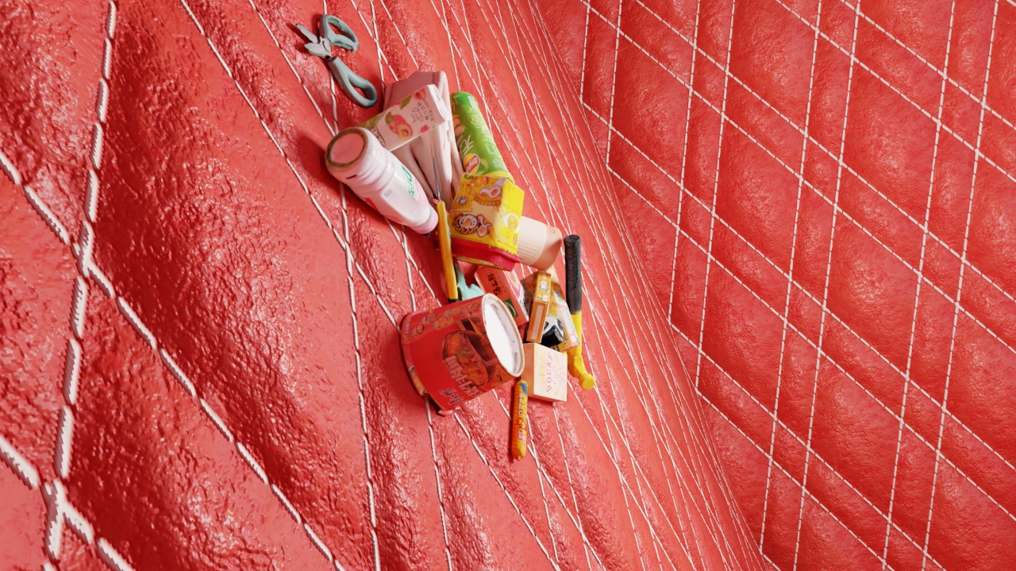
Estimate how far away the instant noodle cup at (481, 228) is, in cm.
108.0
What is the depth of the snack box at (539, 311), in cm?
124.6
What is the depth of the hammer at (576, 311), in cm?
134.4
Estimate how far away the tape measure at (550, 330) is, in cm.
128.3
